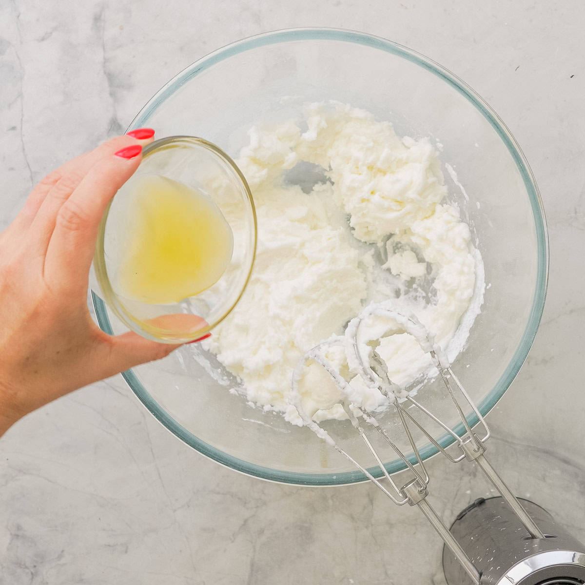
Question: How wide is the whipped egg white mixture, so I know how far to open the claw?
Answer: Approx. 16.6 cm

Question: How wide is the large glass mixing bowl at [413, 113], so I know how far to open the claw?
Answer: Approx. 23.2 cm

